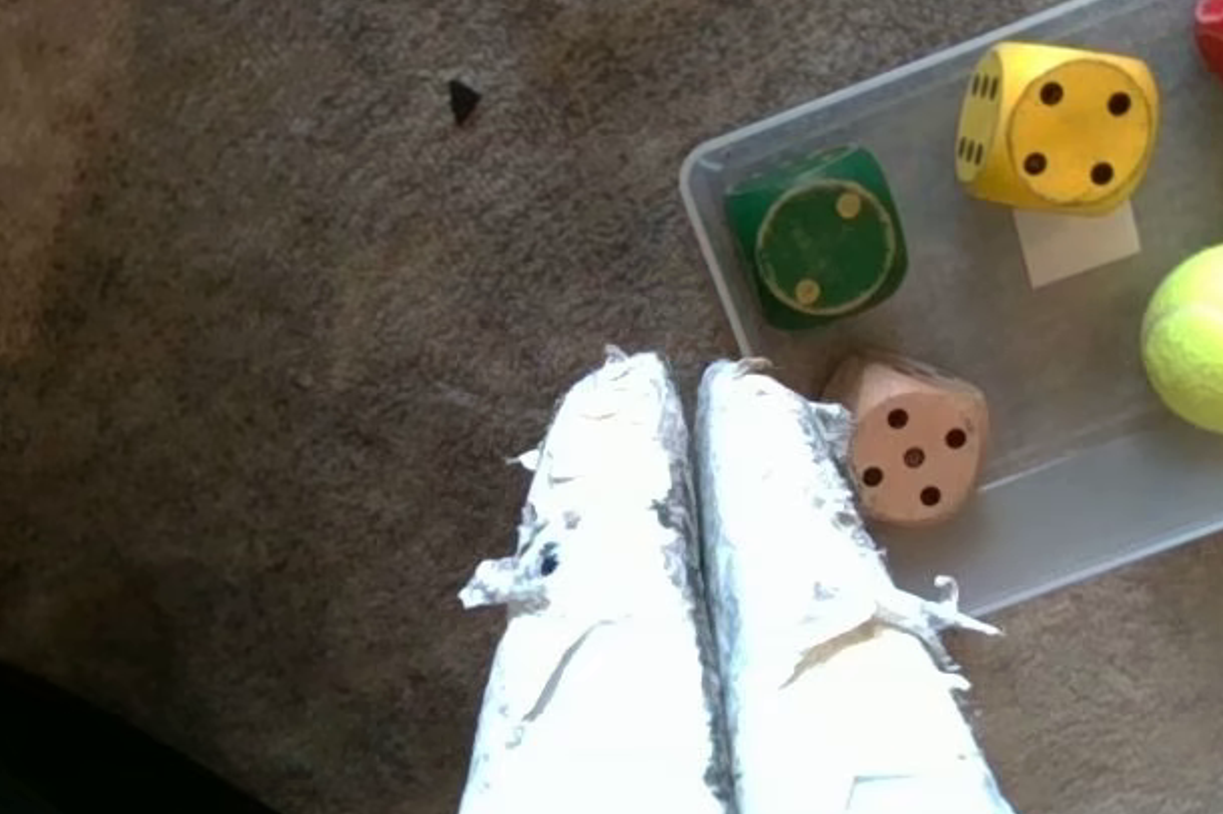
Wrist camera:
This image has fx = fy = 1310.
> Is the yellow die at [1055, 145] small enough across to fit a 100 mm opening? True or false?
true
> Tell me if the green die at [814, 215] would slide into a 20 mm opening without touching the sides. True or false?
false
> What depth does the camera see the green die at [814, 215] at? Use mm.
422 mm
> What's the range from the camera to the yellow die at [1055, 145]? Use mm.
413 mm
